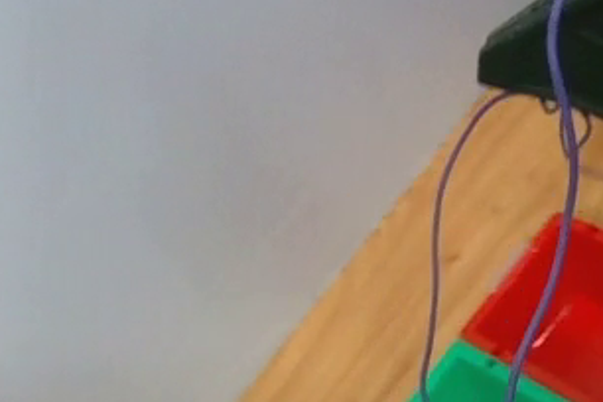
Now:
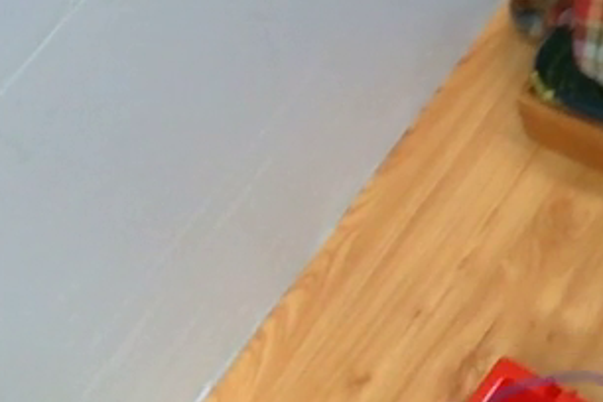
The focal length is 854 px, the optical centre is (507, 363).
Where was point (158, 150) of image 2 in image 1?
[321, 74]
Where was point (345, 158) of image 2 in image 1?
[443, 102]
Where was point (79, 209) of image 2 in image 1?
[270, 109]
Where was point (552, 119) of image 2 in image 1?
hidden
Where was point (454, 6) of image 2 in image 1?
out of view
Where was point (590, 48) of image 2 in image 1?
out of view
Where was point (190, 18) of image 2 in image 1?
out of view
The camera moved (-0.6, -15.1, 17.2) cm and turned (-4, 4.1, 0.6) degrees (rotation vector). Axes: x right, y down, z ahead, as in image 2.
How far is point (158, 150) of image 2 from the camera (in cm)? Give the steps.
Same point in image 1: (321, 74)
Lens distortion: small
Corrected for the turn = (321, 74) rotated by (4, -4.1, -0.6) degrees = (246, 2)
Parallax in y = 2 - 150 = -148 px
Pixels from centre = 2 - 363 = -361 px
Depth = (focal length * move down - pixels from centre * move ahead) / parallax = (854 * (-15.1) - (-361) * 17.2) / (-148) = (-12895.4 - (-6209.2)) / (-148) = -6686.2 / (-148) = 45.2 cm
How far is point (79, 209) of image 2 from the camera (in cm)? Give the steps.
Same point in image 1: (270, 109)
Lens distortion: small
Corrected for the turn = (270, 109) rotated by (4, -4.1, -0.6) degrees = (193, 39)
Parallax in y = 39 - 209 = -170 px
Pixels from centre = 39 - 363 = -324 px
Depth = (focal length * move down - pixels from centre * move ahead) / parallax = (854 * (-15.1) - (-324) * 17.2) / (-170) = (-12895.4 - (-5572.8)) / (-170) = -7322.6 / (-170) = 43.1 cm
